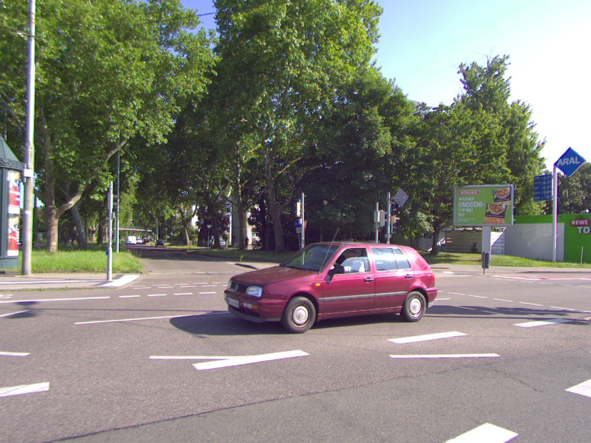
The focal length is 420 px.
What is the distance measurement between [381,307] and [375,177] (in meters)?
24.4

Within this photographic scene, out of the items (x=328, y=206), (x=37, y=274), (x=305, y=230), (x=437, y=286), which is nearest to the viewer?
(x=437, y=286)

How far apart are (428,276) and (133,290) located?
7.31 metres

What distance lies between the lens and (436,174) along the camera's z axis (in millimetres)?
34531

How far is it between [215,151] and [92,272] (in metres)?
18.5

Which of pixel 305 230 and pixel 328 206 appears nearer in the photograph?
pixel 328 206

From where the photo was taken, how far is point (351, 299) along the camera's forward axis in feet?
23.2

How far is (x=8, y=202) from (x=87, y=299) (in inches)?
421

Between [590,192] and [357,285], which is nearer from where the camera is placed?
[357,285]

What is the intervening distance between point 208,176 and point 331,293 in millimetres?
47315

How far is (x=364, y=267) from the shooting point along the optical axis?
7.32 m

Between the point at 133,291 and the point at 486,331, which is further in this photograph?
the point at 133,291

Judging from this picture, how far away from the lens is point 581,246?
1315 inches

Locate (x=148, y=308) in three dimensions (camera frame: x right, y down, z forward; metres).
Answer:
(-2.83, 1.62, 7.79)

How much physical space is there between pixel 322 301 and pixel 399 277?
1.63 meters

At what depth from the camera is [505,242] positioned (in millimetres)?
38564

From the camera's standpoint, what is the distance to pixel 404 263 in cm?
810

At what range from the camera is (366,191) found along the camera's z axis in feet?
103

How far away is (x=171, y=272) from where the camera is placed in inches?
668

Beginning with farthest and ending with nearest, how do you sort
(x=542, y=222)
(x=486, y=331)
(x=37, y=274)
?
(x=542, y=222)
(x=37, y=274)
(x=486, y=331)

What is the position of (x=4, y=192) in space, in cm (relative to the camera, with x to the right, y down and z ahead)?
(-1183, -114, 1615)

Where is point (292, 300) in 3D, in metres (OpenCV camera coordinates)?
(-0.07, 1.31, 7.18)

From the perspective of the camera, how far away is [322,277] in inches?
272
